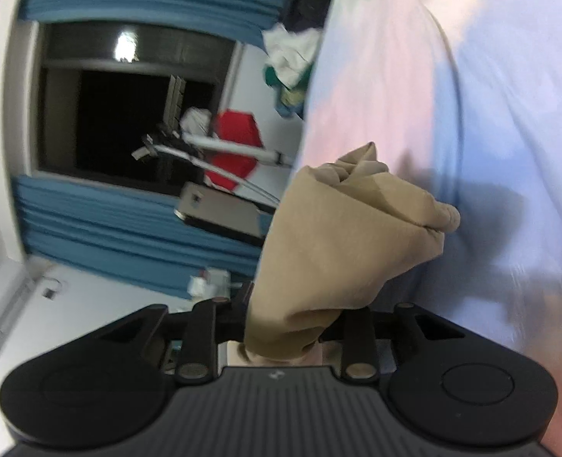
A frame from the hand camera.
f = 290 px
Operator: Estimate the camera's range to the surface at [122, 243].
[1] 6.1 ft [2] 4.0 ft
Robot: 1
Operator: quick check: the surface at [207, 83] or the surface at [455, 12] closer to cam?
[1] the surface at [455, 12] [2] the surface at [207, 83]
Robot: 1
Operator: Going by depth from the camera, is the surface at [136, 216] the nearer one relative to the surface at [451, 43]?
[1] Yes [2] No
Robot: 2
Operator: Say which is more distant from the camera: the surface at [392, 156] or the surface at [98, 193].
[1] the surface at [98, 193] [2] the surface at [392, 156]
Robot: 1
